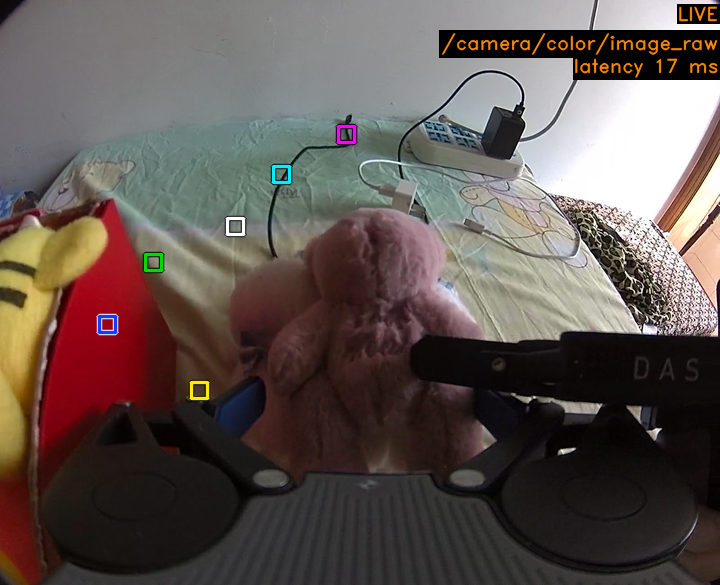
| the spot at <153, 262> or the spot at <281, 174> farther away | The spot at <281, 174>. |
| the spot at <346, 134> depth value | 45.1 cm. |
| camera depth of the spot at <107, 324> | 11.0 cm. |
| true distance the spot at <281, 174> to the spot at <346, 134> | 14.7 cm. |
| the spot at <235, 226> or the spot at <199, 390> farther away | The spot at <235, 226>. |
